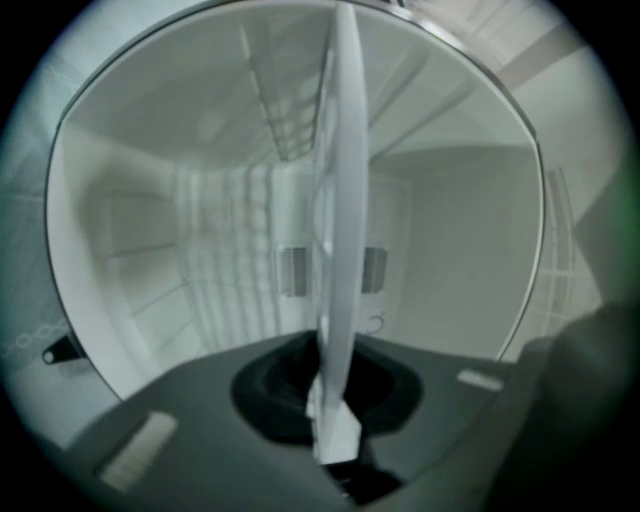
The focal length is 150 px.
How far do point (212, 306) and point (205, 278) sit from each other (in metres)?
0.053

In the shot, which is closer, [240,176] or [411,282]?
[240,176]

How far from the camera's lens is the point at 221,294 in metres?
0.225

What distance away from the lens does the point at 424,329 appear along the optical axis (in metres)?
0.197

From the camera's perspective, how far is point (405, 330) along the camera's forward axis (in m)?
0.243

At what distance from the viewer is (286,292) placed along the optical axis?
0.242 metres

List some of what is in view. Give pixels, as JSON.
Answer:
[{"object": "shelf", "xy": [344, 200]}]

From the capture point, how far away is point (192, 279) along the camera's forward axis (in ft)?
0.646

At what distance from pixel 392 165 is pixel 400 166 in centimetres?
1.2

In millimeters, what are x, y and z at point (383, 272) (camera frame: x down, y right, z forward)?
(30, 114, 261)

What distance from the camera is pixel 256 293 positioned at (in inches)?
9.26

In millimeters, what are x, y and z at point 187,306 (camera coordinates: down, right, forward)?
(78, -206, 181)

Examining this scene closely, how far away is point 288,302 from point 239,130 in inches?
9.56

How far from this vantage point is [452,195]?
14.5 cm

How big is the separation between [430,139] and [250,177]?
230 millimetres

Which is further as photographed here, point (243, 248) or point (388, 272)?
point (388, 272)

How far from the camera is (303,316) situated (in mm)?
256

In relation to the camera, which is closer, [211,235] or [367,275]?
[211,235]
